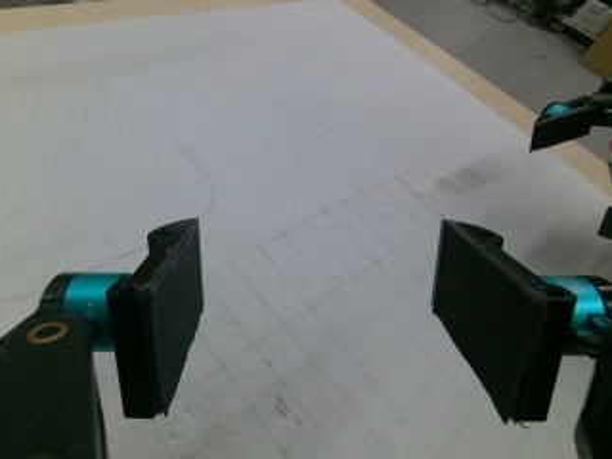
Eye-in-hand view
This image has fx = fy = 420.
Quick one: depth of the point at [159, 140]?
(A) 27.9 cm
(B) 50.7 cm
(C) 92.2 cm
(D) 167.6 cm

(A)

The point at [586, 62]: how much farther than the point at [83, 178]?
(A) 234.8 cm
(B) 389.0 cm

(A)

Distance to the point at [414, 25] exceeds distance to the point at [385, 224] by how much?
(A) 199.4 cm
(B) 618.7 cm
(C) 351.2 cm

(A)

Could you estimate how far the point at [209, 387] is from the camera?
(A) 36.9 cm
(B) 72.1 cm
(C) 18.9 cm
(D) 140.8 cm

(C)

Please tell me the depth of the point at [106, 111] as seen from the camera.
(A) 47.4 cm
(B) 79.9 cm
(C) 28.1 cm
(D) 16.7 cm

(C)

